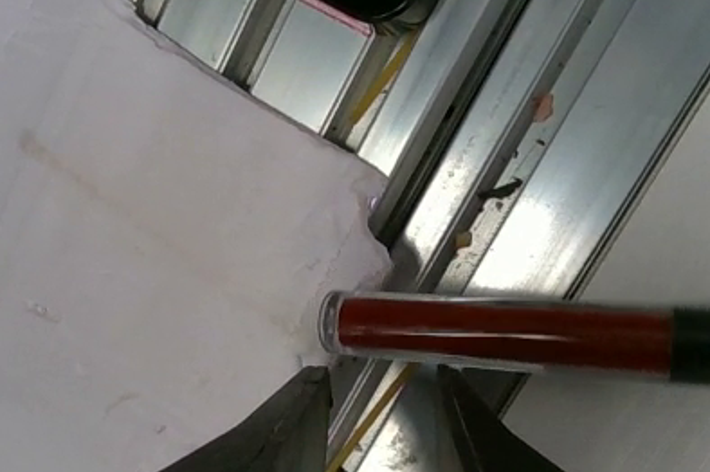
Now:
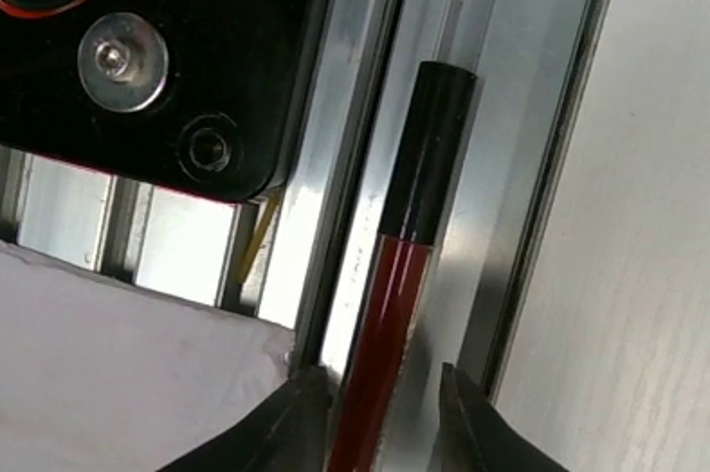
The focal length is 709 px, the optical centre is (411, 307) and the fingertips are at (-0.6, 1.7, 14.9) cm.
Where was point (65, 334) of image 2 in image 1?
[173, 123]
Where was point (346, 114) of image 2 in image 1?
out of view
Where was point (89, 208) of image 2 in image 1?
[231, 8]
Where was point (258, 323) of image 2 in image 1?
[355, 160]
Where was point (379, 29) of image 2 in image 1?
out of view
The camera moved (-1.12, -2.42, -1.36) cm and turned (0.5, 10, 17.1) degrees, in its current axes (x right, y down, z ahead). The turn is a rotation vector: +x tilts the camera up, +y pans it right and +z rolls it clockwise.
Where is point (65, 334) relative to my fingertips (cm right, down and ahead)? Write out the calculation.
Match in image 1: (173, 123)
Lens distortion: small
With the camera's turn undone = (173, 123) rotated by (-0.5, -10, -17.1) degrees = (-21, 218)
Shift in y = 218 − 334 = -116 px
Pixels from centre = 218 − 307 = -89 px
Depth = (focal length × move down − pixels from centre × move ahead) ÷ shift = (709 × (-2.42) − (-89) × (-1.36)) ÷ (-116) = (-1715.78 − 121.04) ÷ (-116) = -1836.82 ÷ (-116) = 15.8 cm
Right of the camera = (x − centre x) × depth ÷ focal length = (65 − 411) × 15.8 ÷ 709 = -7.7 cm
Down from the camera = (y − centre y) × depth ÷ focal length = (334 − 307) × 15.8 ÷ 709 = 0.6 cm
Offset = (right, down, depth) − fingertips = (-7.7, 0.6, 15.8) − (-0.6, 1.7, 14.9) = (-7.1, -1.1, 0.9) cm
Between the fingers? no
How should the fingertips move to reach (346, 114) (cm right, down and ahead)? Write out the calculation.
Match in image 1: out of view, so can't triangulate
Depth ≈ 15.1 cm
Right of the camera = (x − centre x) × depth ÷ focal length = (346 − 411) × 15.1 ÷ 709 = -1.4 cm
Down from the camera = (y − centre y) × depth ÷ focal length = (114 − 307) × 15.1 ÷ 709 = -4.1 cm
Offset = (right, down, depth) − fingertips = (-1.4, -4.1, 15.1) − (-0.6, 1.7, 14.9) = (-0.8, -5.8, 0.2) cm
Between the fingers? no
